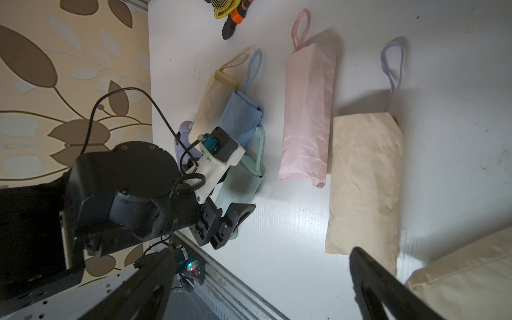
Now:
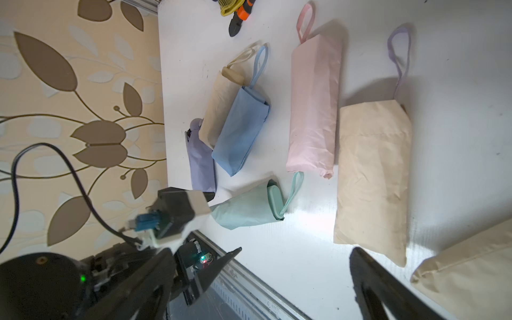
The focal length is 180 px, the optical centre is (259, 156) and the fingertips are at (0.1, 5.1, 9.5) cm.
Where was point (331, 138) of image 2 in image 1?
[324, 147]
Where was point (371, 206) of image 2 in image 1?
[363, 217]
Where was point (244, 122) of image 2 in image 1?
[236, 127]
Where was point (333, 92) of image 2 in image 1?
[327, 102]
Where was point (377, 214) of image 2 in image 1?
[369, 225]
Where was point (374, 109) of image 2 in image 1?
[368, 121]
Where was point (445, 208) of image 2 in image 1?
[434, 219]
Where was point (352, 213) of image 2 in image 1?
[344, 223]
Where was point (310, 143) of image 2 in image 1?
[304, 152]
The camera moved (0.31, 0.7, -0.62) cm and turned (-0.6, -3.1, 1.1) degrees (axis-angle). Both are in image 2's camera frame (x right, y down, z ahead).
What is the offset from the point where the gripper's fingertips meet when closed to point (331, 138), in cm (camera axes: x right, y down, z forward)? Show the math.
In image 1: (324, 147)
Lens distortion: small
With the camera's turn undone = (324, 147) rotated by (0.6, 3.1, -1.1) degrees = (335, 144)
Disparity in y = 144 - 138 = 6 px, too small to triangulate
Depth by eye: about 23.2 cm
Right of the camera = (x - centre x) * depth / focal length = (331 - 259) * 23.2 / 180 = 9.3 cm
Down from the camera = (y - centre y) * depth / focal length = (138 - 156) * 23.2 / 180 = -2.3 cm
From the fingertips = (right, down, depth) - fingertips = (9.3, -2.3, 23.2) - (0.1, 5.1, 9.5) = (9.2, -7.4, 13.7) cm
Is that point where the fingertips would close? no
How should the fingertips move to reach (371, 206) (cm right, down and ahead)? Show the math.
In image 1: (363, 217)
Lens distortion: small
With the camera's turn undone = (363, 217) rotated by (0.6, 3.1, -1.1) degrees = (377, 215)
Disparity in y = 215 - 206 = 9 px, too small to triangulate
Depth by eye: about 19.9 cm
Right of the camera: about 12.3 cm
Down from the camera: about 5.1 cm
From the fingertips = (right, down, depth) - fingertips = (12.3, 5.1, 19.9) - (0.1, 5.1, 9.5) = (12.2, 0.0, 10.4) cm
Is that point where the fingertips would close? no
